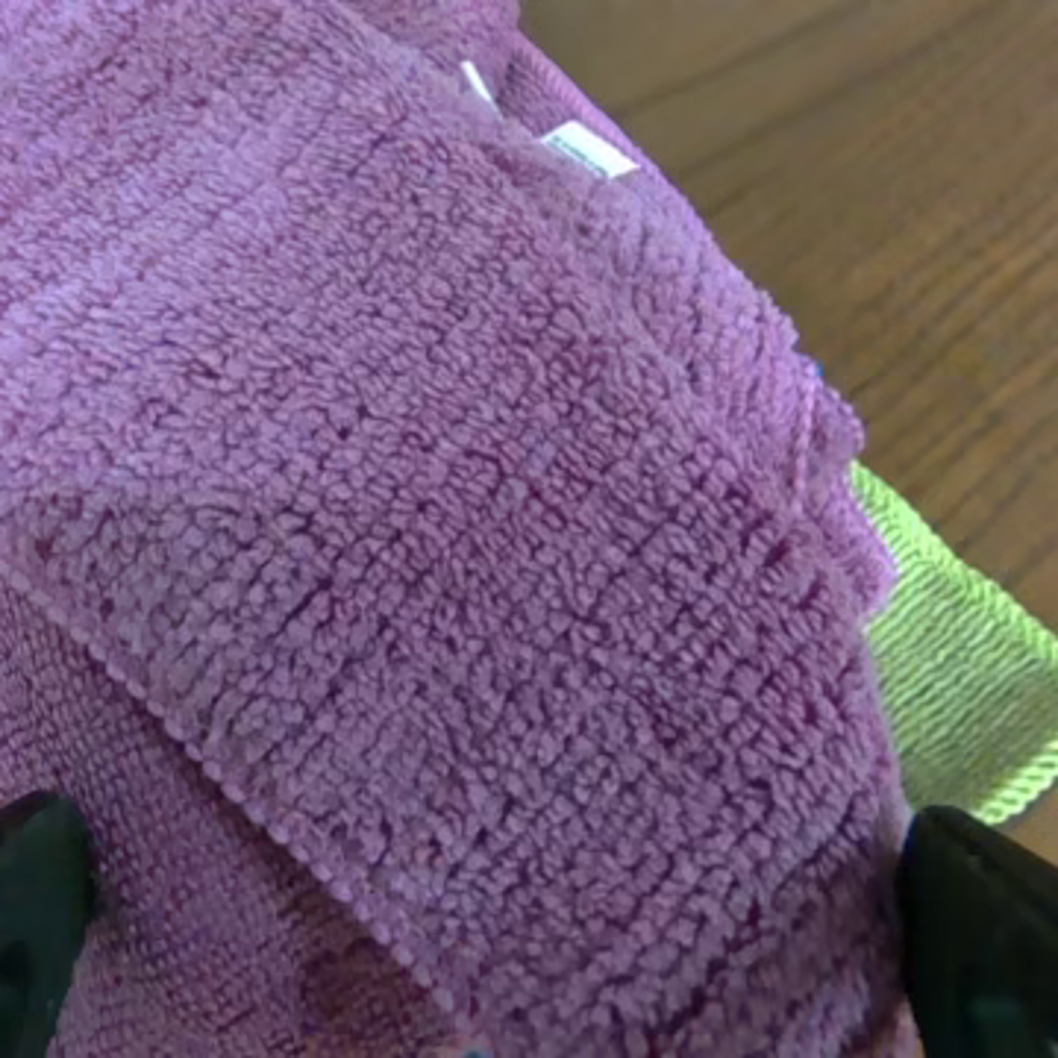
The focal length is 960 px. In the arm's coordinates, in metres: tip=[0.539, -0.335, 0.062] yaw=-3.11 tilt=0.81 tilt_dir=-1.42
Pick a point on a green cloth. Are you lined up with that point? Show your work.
Green cloth: at (1000, 703)
Where the gripper would land if lowered straight down: (483, 874)
Gap right in the image ≈ 0.074 m
Gap up in the image ≈ 0.026 m
Image right, in the arm's axes = (cos(yaw), sin(yaw)) = (cos(-3.11), sin(-3.11)) = (-1.000, -0.032)
Image up, in the arm's axes = (-sin(yaw), cos(yaw)) = (0.032, -1.000)
Move = gap right * image right + gap up * image up = 0.074 * (-1.000, -0.032) + 0.026 * (0.032, -1.000) = (-0.073, -0.028) m
Goal = tip + move = (0.539, -0.335) + (-0.073, -0.028) = (0.466, -0.363) m
Length of the move = sqrt((-0.073)^2 + (-0.028)^2) = 0.078 m
Lined up (within 0.02 m)? 0.078 >= 0.02, so no
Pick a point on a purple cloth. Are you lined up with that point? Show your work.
Purple cloth: at (204, 451)
Where the gripper would land if lowered straight down: (483, 874)
Gap right in the image ≈ -0.026 m
Gap up in the image ≈ 0.039 m
Image right, in the arm's axes = (cos(yaw), sin(yaw)) = (cos(-3.11), sin(-3.11)) = (-1.000, -0.032)
Image up, in the arm's axes = (-sin(yaw), cos(yaw)) = (0.032, -1.000)
Move = gap right * image right + gap up * image up = -0.026 * (-1.000, -0.032) + 0.039 * (0.032, -1.000) = (0.027, -0.038) m
Goal = tip + move = (0.539, -0.335) + (0.027, -0.038) = (0.566, -0.373) m
Length of the move = sqrt(0.027^2 + (-0.038)^2) = 0.047 m
Lined up (within 0.02 m)? 0.047 >= 0.02, so no
